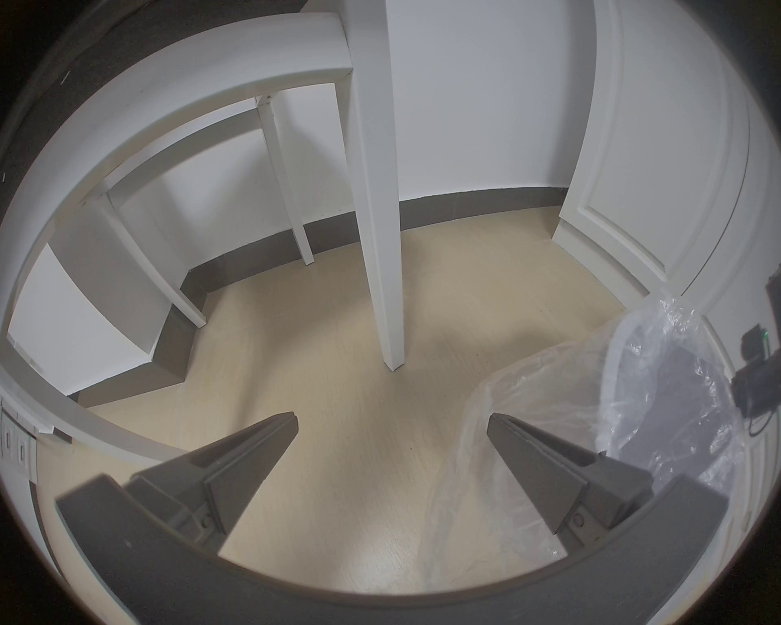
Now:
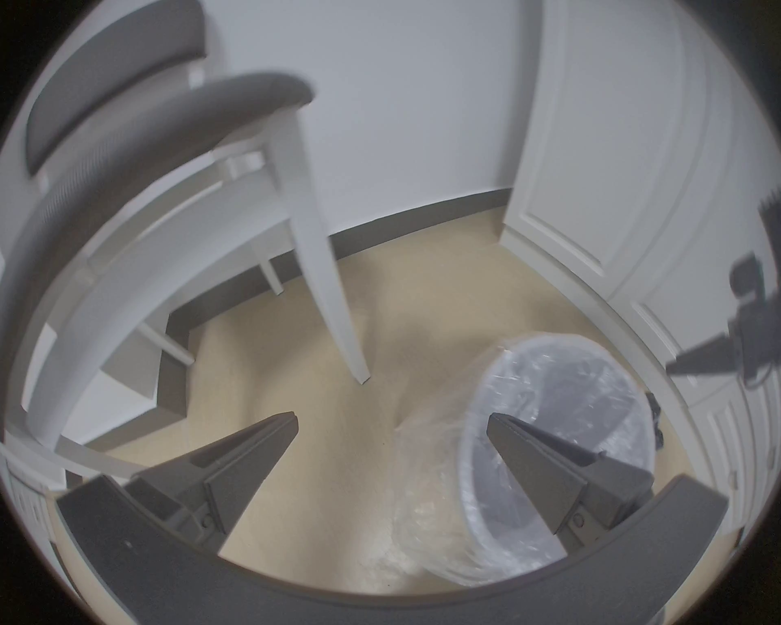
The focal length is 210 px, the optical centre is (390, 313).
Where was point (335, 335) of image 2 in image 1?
[375, 288]
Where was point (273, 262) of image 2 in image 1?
[307, 228]
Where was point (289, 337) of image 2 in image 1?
[313, 309]
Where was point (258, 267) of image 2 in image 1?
[290, 232]
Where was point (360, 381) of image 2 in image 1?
[391, 366]
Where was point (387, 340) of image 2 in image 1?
[426, 324]
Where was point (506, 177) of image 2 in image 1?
[559, 175]
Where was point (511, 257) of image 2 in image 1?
[564, 256]
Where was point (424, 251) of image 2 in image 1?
[472, 237]
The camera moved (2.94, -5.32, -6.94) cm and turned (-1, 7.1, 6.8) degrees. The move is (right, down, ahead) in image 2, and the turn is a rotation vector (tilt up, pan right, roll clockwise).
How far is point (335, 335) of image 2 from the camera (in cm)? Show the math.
Same point in image 1: (375, 288)
Lens distortion: small
With the camera's turn undone = (375, 288) rotated by (1, -7.1, -6.8) degrees = (345, 287)
Disparity in y = 287 - 335 = -48 px
Pixels from centre = 287 - 313 = -26 px
Depth = (focal length × move down - pixels from centre × move ahead) / disparity = (210 × (-5.32) - (-26) × (-6.94)) / (-48) = (-1117.2 - 180.44) / (-48) = -1297.64 / (-48) = 27.0 cm
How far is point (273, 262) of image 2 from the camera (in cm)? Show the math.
Same point in image 1: (307, 228)
Lens distortion: too large to triangulate
Depth by eye ≈ 53.6 cm
